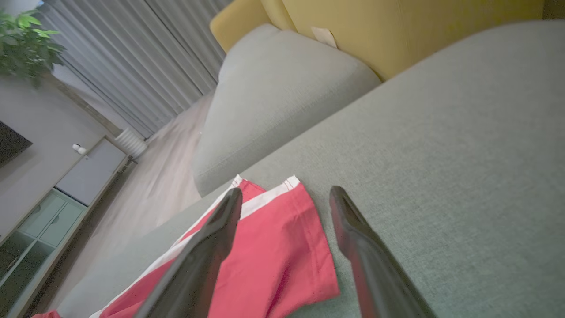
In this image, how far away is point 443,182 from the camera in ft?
0.568

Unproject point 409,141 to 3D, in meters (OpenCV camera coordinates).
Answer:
(0.129, -0.035, 0.219)

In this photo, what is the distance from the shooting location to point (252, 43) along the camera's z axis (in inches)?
63.72

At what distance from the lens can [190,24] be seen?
2966 millimetres

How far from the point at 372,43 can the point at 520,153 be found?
16.85 inches

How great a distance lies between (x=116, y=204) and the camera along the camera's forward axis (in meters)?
2.133

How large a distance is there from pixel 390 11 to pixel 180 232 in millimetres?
532

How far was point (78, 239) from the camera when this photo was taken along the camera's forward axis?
82.05 inches

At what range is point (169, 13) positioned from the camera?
9.354 ft

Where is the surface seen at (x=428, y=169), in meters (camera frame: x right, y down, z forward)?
(0.127, -0.006, 0.187)

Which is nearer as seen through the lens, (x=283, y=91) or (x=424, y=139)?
(x=424, y=139)

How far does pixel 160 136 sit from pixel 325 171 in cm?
356.7

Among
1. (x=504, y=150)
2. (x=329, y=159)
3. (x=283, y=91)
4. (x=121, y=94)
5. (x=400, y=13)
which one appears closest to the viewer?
(x=504, y=150)

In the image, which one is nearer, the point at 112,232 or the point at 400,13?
the point at 400,13

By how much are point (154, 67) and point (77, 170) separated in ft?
6.301

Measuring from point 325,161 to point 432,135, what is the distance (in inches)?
4.41

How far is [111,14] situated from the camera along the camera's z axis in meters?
2.742

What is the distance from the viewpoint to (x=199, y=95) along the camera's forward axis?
3.528m

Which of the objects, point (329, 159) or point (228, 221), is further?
point (329, 159)

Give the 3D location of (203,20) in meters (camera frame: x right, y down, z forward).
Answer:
(-1.105, -2.175, 2.960)

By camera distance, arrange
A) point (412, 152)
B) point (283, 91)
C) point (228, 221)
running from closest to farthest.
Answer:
point (228, 221) → point (412, 152) → point (283, 91)

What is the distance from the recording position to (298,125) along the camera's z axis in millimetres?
515

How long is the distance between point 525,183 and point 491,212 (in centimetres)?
3.2
